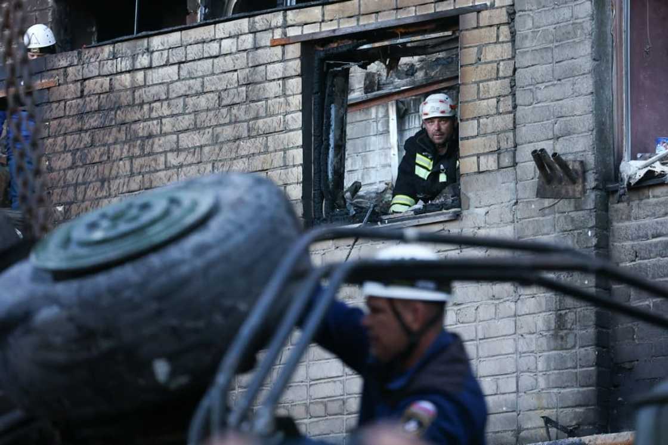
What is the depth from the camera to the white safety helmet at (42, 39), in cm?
1987.0
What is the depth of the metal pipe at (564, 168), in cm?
1542.7
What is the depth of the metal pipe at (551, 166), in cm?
1547.6
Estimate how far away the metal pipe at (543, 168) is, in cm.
1556.0
